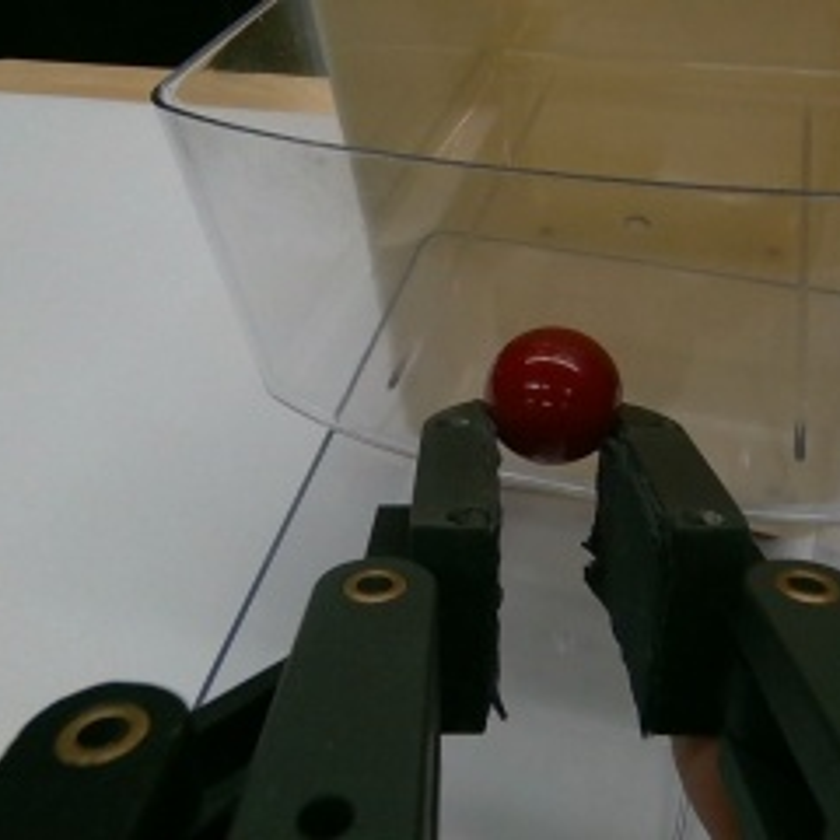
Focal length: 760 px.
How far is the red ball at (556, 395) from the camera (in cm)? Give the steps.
Actual size ≈ 1.8 cm
Endpoints: (488, 395), (617, 395)
Size in pixels = 617 - 488 = 129 px
Distance from the camera = focal length · actual size / size in pixels = 760 · 1.8 / 129 = 10.6 cm
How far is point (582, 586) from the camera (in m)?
0.234
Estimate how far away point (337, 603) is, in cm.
6.8
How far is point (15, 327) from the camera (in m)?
0.343
